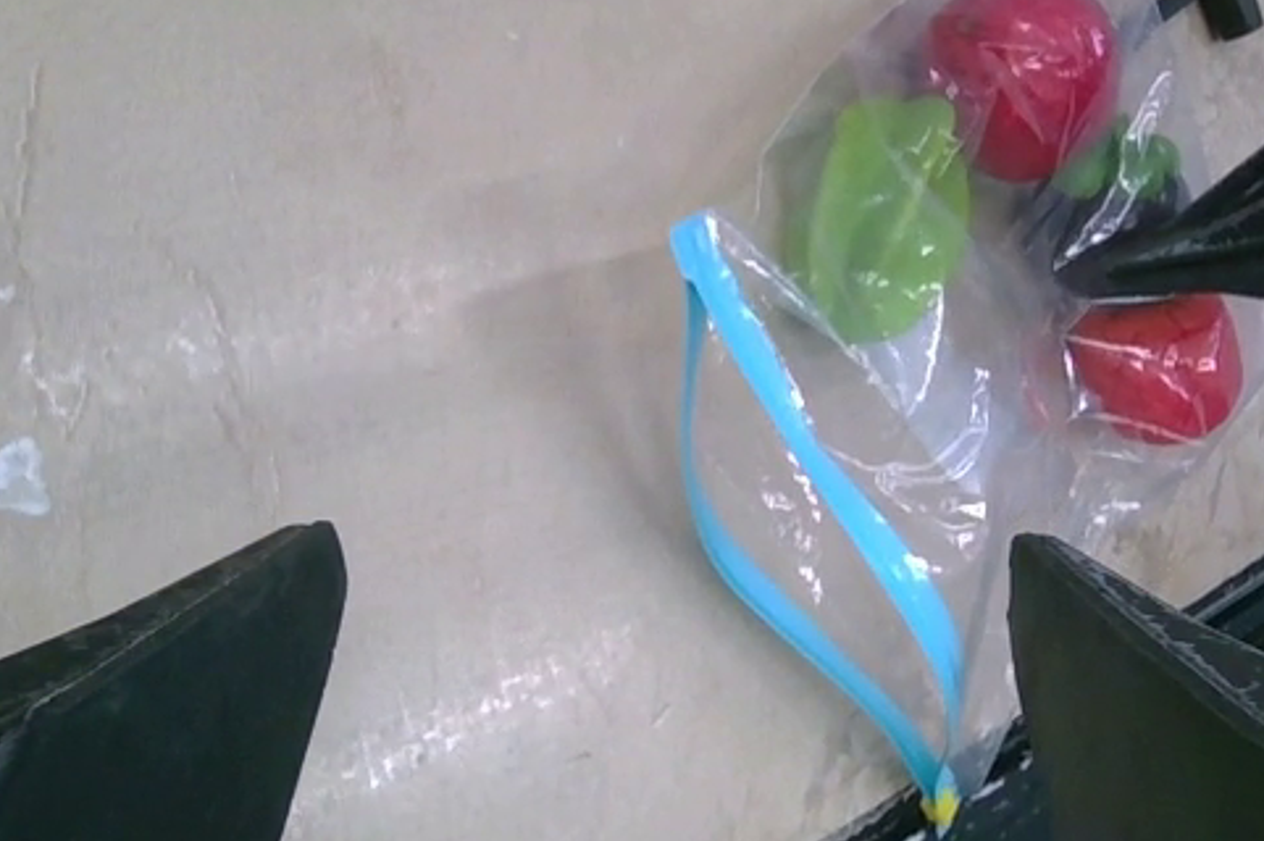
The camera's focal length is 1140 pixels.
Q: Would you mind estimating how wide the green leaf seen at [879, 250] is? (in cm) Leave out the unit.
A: 5.3
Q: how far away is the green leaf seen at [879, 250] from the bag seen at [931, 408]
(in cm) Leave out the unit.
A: 9.2
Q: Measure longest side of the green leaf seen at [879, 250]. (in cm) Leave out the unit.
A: 8.6
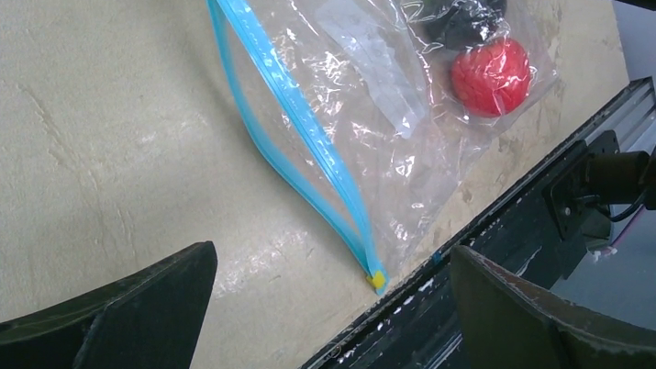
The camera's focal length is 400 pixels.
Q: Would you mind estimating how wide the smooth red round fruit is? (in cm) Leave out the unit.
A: 6.6
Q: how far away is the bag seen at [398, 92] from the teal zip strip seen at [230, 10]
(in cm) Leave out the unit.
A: 16.5
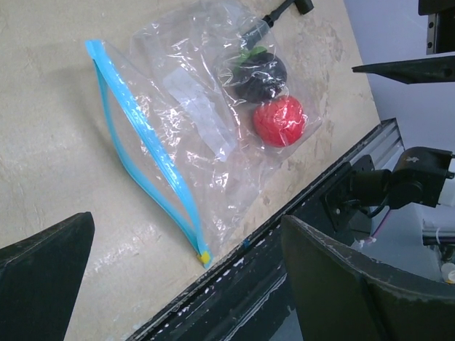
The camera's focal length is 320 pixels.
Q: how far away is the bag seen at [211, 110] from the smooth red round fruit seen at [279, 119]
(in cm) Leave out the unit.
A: 8.7
